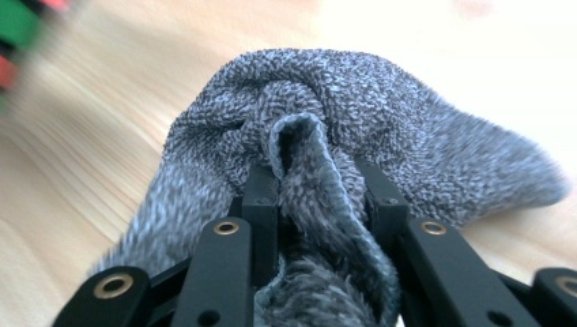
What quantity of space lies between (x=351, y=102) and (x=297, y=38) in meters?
0.128

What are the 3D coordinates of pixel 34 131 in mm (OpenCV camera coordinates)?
(-133, -17, 154)

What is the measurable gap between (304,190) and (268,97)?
3.3 cm

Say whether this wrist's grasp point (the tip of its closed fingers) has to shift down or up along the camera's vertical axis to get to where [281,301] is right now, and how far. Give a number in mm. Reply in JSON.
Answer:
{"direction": "down", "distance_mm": 27}

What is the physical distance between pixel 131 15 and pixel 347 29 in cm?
16.3

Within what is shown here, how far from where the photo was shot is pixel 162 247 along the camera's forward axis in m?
0.092

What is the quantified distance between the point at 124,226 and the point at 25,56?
0.163 m

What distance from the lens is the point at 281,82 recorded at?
0.097 metres

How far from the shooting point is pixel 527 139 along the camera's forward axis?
0.374 feet

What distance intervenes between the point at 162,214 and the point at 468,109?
16.3 cm

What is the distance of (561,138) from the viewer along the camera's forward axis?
0.150 meters

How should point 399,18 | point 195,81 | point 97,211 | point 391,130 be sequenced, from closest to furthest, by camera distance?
point 391,130, point 97,211, point 195,81, point 399,18

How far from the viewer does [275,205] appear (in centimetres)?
7.8

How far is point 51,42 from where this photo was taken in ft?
0.661

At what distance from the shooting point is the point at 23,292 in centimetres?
10.8

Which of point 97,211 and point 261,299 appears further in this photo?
point 97,211

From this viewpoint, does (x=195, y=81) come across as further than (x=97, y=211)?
Yes

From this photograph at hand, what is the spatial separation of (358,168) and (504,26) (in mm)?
206

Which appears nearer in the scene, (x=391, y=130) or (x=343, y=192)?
(x=343, y=192)

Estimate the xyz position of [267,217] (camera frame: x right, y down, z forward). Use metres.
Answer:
(-0.005, 0.013, 0.075)

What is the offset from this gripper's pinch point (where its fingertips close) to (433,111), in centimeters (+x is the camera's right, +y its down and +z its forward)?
(5.2, -3.0, 1.0)

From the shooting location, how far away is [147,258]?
3.55 inches

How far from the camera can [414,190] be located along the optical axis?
99 mm

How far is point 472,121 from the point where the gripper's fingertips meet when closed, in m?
0.074

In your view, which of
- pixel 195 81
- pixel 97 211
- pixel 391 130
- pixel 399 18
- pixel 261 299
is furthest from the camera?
pixel 399 18

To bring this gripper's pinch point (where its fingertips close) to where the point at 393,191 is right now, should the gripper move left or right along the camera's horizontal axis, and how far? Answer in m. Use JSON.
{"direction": "right", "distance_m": 0.020}

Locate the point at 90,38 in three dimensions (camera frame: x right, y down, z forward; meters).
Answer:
(-0.137, -0.087, 0.204)
